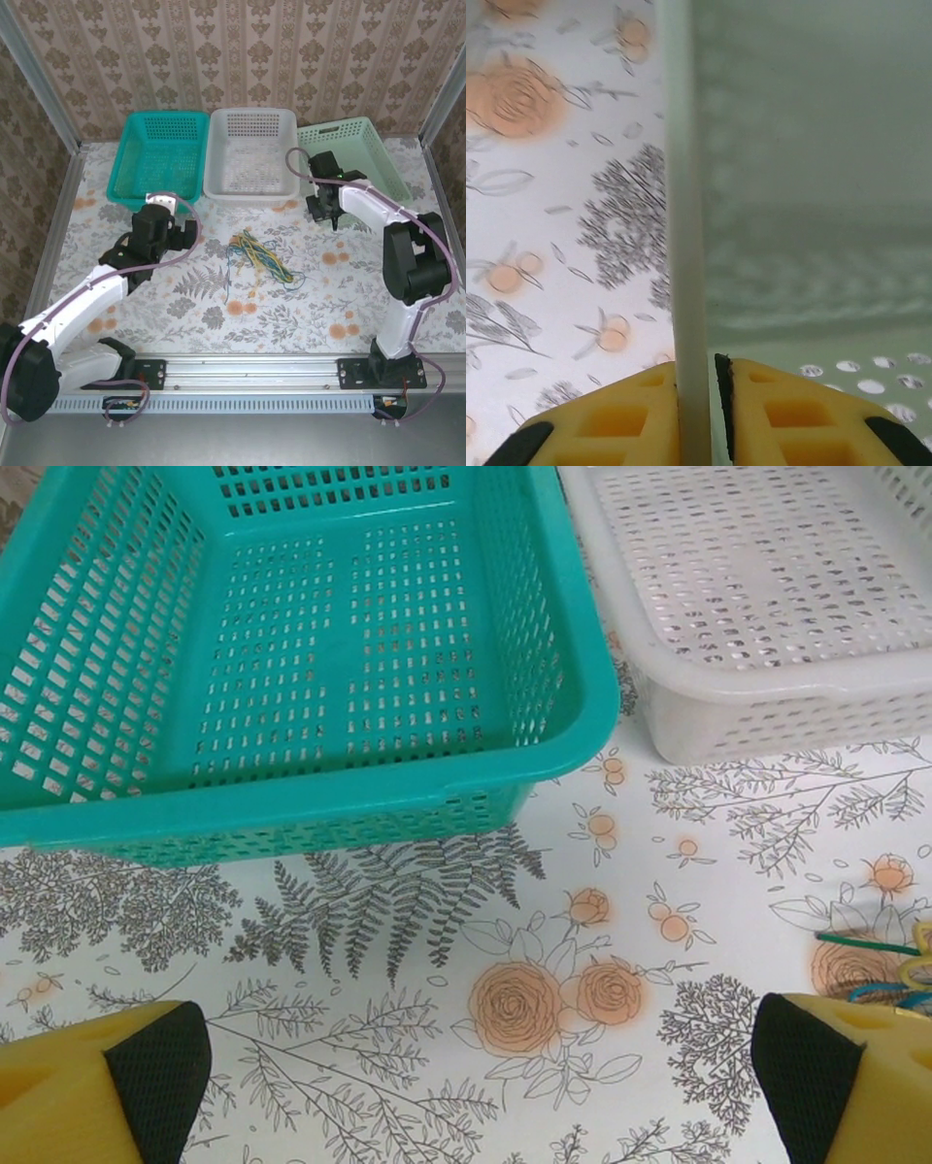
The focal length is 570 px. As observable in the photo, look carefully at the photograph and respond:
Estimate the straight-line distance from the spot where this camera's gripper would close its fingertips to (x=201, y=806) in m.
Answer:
0.132

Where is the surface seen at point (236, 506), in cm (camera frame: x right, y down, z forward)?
(-17.3, -22.9, 41.4)

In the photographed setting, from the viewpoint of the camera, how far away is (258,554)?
1.367 feet

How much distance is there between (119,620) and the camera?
311mm

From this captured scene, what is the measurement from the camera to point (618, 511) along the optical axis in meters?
0.401

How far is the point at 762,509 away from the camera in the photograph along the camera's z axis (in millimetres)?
389

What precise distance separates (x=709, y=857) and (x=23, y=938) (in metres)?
0.343

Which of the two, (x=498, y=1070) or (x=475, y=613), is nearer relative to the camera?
(x=498, y=1070)

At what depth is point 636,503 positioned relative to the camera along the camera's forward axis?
404mm

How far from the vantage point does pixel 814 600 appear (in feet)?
1.124

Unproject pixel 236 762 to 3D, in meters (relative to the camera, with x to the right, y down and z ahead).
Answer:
(-0.133, -0.031, 0.321)

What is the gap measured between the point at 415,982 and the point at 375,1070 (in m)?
0.040

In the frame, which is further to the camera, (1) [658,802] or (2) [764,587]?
(2) [764,587]

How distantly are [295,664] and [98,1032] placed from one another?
1.017 feet

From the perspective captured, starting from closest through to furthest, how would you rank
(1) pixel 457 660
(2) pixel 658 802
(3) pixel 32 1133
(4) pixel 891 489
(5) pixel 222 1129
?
(3) pixel 32 1133, (5) pixel 222 1129, (2) pixel 658 802, (1) pixel 457 660, (4) pixel 891 489

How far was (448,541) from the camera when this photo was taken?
15.86 inches

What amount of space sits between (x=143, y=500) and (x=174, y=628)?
8.3cm

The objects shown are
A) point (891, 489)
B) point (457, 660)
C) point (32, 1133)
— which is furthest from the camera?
point (891, 489)

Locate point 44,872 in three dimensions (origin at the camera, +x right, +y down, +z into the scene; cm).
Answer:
(-22.9, 3.0, 30.1)

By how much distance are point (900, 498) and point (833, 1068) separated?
0.439 m

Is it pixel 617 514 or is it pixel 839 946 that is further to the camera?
pixel 617 514

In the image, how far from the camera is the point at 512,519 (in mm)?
290

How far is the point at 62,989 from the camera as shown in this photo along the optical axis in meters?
0.267

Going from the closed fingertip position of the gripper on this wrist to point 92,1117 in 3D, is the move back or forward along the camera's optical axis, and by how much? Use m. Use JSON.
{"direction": "back", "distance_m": 0.025}

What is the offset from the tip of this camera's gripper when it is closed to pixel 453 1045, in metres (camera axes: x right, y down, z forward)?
(-0.009, 0.063, 0.146)

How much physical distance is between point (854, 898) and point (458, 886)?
18.1cm

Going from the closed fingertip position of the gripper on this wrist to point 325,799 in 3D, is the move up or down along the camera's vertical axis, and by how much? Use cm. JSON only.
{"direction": "up", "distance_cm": 4.0}
